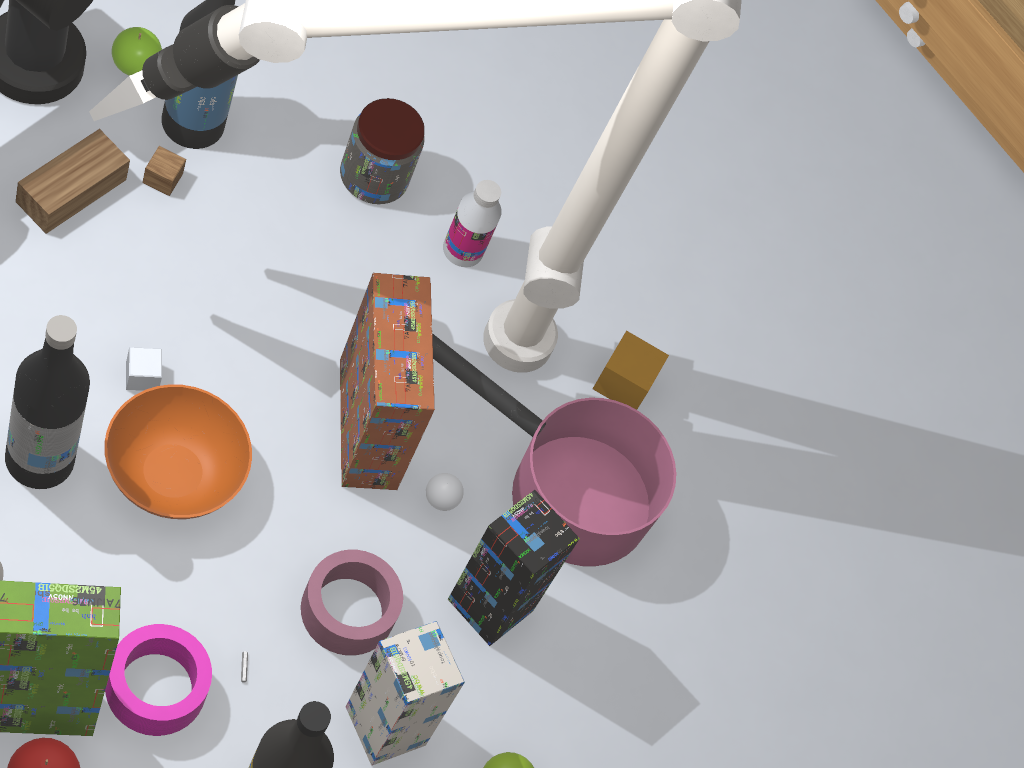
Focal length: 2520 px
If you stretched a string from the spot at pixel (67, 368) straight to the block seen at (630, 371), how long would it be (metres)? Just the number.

0.69

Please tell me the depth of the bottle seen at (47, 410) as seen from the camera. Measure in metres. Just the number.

2.58

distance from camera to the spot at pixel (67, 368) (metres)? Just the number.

2.56

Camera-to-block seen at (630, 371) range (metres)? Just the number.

2.92

